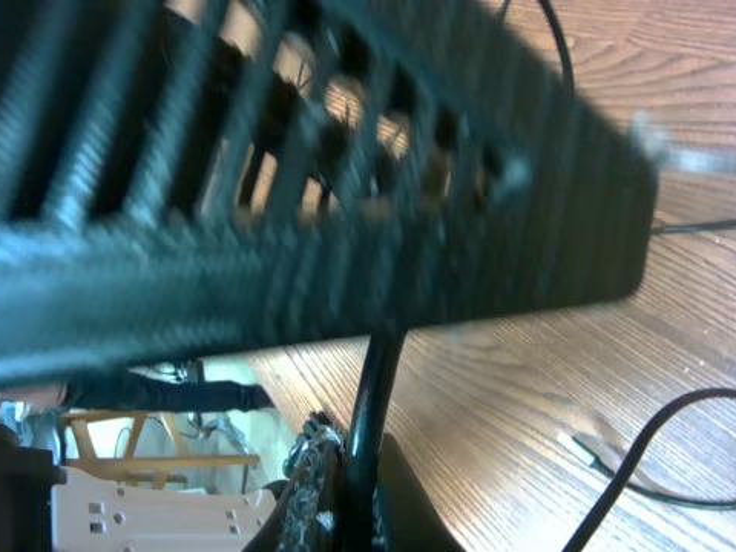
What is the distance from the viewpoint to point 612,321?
15.63 inches

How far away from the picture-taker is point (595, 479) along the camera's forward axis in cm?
38.4

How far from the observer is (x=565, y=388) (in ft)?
1.36

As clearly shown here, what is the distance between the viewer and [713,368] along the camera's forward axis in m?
0.34

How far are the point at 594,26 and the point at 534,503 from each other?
42.9 centimetres

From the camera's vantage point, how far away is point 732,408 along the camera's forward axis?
0.33 m

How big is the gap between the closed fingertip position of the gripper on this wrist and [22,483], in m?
0.23

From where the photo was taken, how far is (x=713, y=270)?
0.35m

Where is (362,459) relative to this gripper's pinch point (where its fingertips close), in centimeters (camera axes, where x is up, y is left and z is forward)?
(0.6, 0.0, -1.8)

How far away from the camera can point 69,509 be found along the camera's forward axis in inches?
10.01

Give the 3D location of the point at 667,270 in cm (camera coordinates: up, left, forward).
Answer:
(0.4, -22.7, 37.5)

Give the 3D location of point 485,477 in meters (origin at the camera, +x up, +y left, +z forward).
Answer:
(-0.182, -0.106, 0.450)

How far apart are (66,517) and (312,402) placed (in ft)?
1.30

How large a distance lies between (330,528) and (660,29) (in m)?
0.49

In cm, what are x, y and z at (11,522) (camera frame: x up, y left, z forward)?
(-11.3, 16.3, 22.5)

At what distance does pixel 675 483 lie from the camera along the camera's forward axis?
1.137 ft

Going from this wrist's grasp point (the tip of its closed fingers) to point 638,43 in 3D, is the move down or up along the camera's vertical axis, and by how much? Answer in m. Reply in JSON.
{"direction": "up", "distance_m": 0.234}

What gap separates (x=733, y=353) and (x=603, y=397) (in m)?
0.09

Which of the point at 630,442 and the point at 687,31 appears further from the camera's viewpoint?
the point at 687,31

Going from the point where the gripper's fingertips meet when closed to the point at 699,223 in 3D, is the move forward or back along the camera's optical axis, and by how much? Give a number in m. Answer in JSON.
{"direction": "forward", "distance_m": 0.271}

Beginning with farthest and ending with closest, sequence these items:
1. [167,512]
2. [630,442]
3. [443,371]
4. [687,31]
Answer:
[443,371] > [687,31] > [630,442] > [167,512]

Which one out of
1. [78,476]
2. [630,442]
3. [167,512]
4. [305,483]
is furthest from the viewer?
[630,442]

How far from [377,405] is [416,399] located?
0.46 m

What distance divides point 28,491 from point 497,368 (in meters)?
0.36

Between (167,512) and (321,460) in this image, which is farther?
(167,512)

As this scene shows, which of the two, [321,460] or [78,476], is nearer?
[321,460]

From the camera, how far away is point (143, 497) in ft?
0.99
